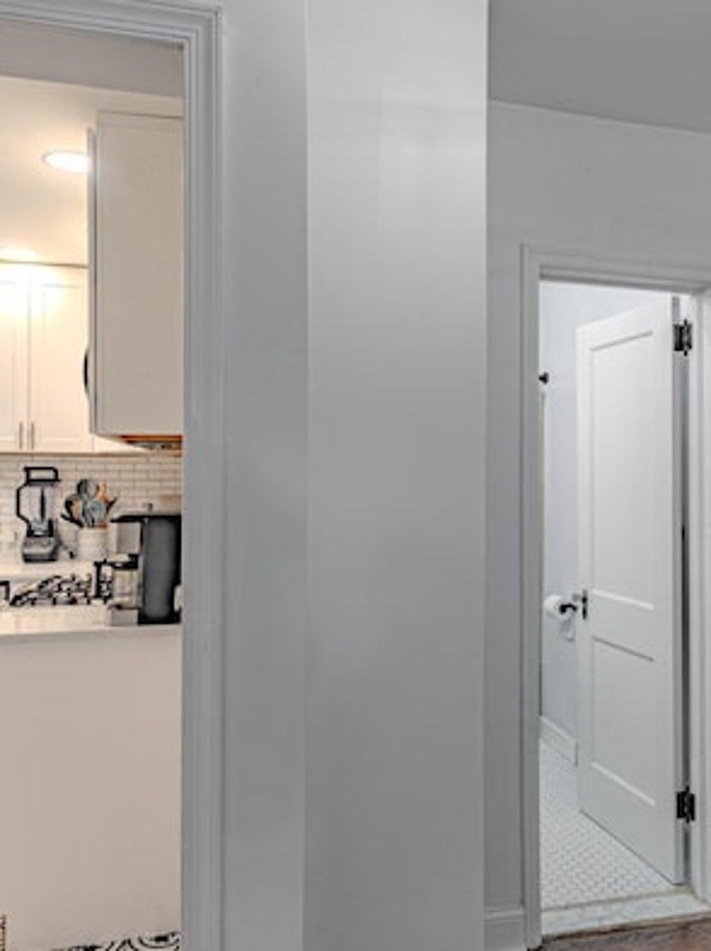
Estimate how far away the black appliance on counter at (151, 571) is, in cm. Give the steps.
Opposite edges: (149, 510), (148, 624)
Actual size ~ 35.0 cm
Apparent size = sqrt((149 - 148)**2 + (624 - 510)**2) = 114 px
Focal length ~ 820 px
Distance = focal length * actual size / apparent size = 820 * 35.0 / 114 = 251.8 cm
